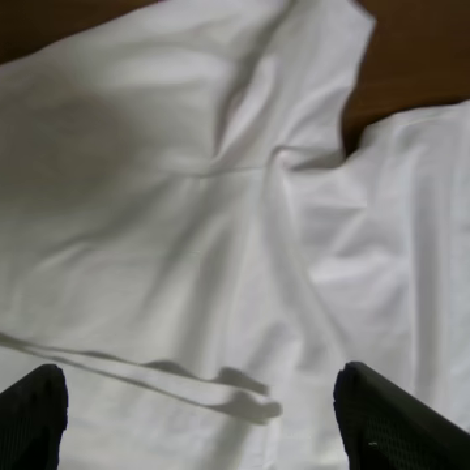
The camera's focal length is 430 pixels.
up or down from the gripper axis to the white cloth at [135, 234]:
Down
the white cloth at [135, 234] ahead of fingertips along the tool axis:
12.5cm
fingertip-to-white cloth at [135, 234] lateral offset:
Left by 3.4cm
